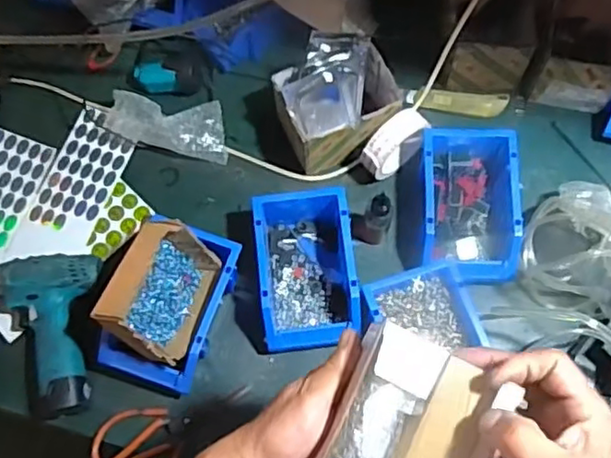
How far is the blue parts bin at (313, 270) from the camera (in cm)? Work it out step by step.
Opposite edges: (297, 191), (315, 348)
Physical size ≈ 19.3 cm
Size in pixels = √((315 - 297)² + (348 - 191)²) = 158 px
Focal length ≈ 630 px
Distance = focal length · physical size / size in pixels = 630 · 19.3 / 158 = 77.0 cm
